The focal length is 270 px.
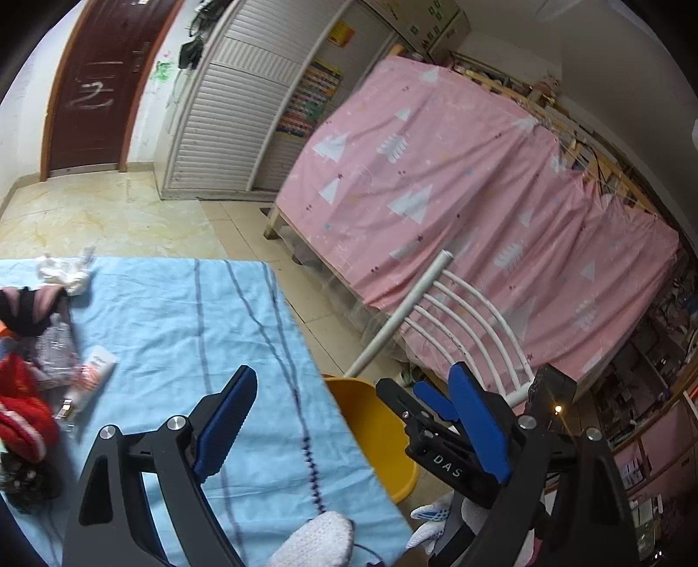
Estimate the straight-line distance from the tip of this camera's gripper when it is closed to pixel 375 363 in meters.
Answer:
1.364

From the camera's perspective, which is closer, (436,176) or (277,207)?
(436,176)

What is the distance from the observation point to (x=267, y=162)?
1.997 meters

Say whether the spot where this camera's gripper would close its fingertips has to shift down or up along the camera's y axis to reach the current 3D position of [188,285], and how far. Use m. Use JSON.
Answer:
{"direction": "up", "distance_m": 0.048}

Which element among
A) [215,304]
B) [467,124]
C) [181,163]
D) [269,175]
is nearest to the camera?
[215,304]

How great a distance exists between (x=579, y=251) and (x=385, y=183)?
3.390ft

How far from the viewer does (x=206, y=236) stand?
4.958 feet

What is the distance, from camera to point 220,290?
0.290 m

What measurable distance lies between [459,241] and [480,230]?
0.389 ft

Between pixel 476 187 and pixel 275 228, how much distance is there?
1.292m

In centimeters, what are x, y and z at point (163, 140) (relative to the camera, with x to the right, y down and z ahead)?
(-144.2, -120.6, 142.3)

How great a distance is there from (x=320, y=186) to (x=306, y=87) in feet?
3.400

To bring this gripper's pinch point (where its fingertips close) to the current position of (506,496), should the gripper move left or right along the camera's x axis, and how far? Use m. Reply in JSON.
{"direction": "right", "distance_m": 0.037}

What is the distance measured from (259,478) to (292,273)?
61.88 inches

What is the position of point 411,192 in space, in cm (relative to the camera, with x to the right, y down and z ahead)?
(30.3, -52.3, 124.7)

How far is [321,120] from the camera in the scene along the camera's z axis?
1981 mm

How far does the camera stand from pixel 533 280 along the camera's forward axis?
101.1 cm

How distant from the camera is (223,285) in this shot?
0.297 meters

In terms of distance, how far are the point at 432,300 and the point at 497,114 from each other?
44.51 inches

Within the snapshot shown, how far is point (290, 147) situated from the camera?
6.631 ft

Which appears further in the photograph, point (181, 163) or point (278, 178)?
point (278, 178)

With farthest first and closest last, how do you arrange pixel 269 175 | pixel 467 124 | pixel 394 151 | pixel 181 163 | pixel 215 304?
pixel 269 175 → pixel 181 163 → pixel 394 151 → pixel 467 124 → pixel 215 304

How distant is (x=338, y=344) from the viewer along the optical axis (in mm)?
1431

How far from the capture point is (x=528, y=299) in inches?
41.05

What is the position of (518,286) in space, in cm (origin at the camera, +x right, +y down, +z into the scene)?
(77.7, -5.0, 106.8)

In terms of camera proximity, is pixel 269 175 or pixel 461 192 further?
pixel 269 175

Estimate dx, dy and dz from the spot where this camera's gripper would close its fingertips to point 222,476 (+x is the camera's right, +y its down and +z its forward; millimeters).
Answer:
(-97, 101, 22)
